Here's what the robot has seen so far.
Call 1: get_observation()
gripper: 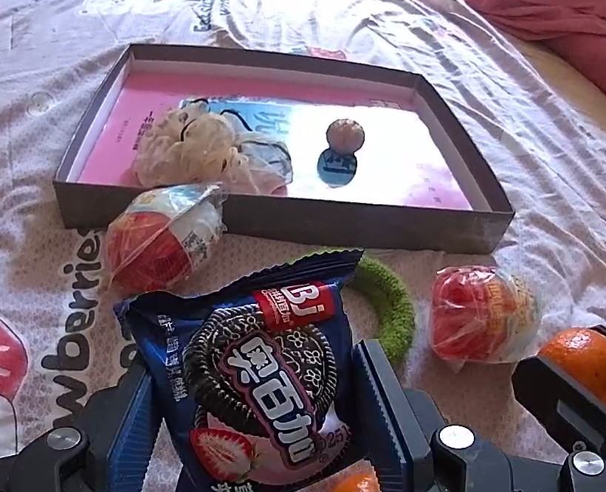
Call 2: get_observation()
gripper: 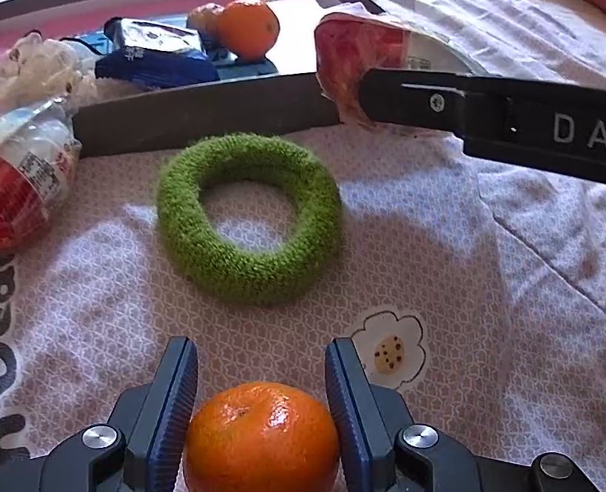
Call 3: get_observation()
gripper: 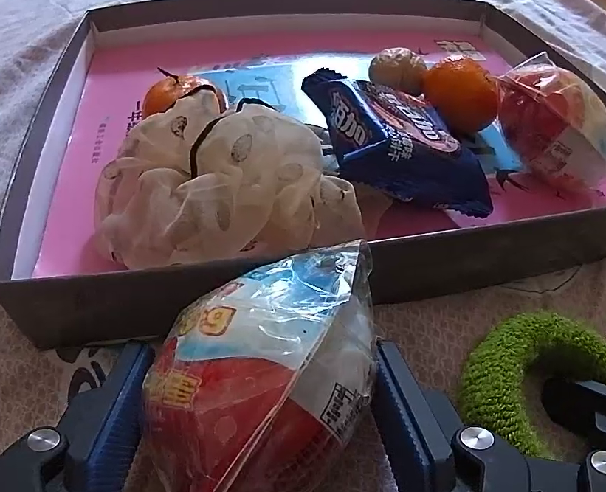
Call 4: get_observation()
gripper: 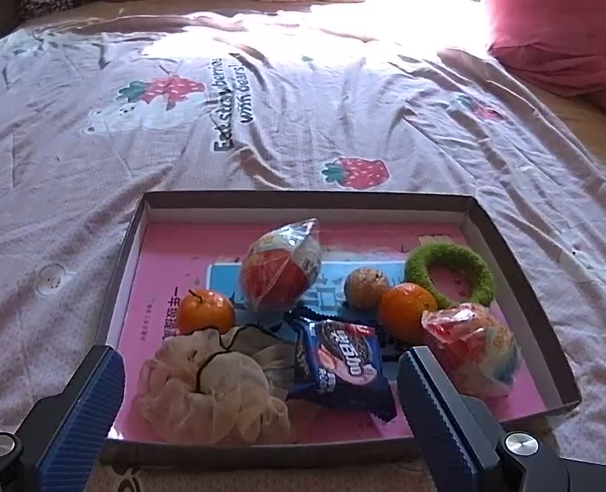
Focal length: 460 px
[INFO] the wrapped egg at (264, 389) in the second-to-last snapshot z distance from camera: 83 millimeters.
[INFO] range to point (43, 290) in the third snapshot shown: 113 millimeters.
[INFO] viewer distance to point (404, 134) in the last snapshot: 538 millimeters.
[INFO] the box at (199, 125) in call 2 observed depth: 213 millimeters.
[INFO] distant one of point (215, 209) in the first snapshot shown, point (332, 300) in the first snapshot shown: Point (215, 209) in the first snapshot shown.
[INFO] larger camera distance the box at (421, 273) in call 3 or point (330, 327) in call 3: The box at (421, 273) in call 3.
